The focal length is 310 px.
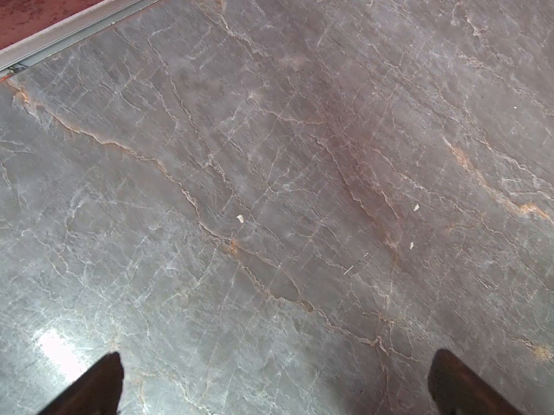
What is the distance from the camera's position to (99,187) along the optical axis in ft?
0.66

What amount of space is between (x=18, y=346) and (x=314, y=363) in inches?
7.06

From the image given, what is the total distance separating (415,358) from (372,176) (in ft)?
0.43

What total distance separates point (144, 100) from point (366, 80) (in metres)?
0.18

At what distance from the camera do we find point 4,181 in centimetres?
18.9

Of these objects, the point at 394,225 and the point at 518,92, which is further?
the point at 518,92

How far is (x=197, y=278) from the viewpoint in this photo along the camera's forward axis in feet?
0.69

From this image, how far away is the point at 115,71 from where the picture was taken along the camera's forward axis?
21.2 cm

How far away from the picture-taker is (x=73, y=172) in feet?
0.65

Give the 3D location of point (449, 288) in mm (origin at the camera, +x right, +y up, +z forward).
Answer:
(138, -60, 254)

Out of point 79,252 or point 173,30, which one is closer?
point 79,252

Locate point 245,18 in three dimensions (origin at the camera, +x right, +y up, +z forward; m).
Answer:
(-0.025, 0.140, 0.240)

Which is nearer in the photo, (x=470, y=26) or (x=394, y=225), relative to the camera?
(x=394, y=225)

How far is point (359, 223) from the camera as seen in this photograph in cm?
24.2

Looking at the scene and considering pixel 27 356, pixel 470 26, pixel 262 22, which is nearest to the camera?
pixel 27 356

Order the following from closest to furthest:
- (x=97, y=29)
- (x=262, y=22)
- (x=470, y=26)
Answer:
(x=97, y=29) < (x=262, y=22) < (x=470, y=26)

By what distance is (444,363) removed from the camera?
0.09m

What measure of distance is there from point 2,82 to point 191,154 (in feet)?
0.41

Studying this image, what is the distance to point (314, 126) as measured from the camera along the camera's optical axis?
243 mm

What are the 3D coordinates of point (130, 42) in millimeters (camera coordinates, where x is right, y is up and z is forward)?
(-104, 110, 217)

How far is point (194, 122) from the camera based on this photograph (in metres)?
0.22

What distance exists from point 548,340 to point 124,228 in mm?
347

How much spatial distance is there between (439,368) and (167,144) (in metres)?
0.19
